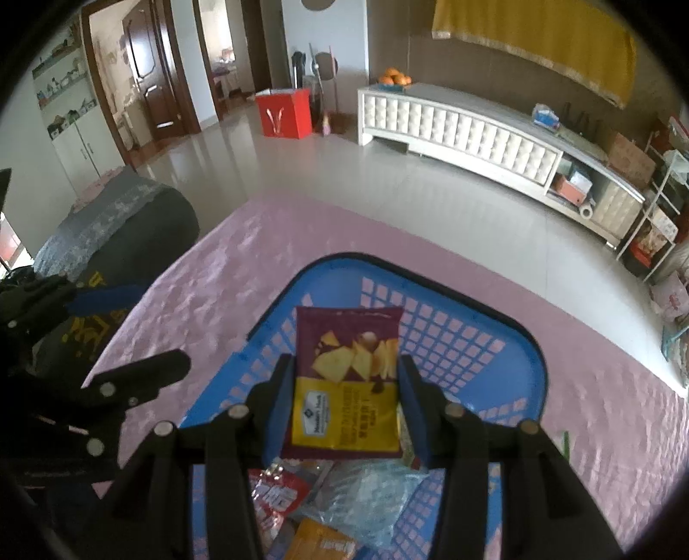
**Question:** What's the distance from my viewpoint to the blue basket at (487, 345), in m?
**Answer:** It's 0.161 m away.

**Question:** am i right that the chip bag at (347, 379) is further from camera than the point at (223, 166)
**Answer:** nope

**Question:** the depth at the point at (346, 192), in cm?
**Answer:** Looks like 117.5 cm.

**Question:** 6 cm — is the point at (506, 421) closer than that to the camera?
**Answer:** nope

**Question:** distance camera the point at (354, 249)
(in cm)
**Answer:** The point at (354, 249) sits about 35.3 cm away.

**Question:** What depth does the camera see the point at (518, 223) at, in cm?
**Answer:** 102.4 cm from the camera.

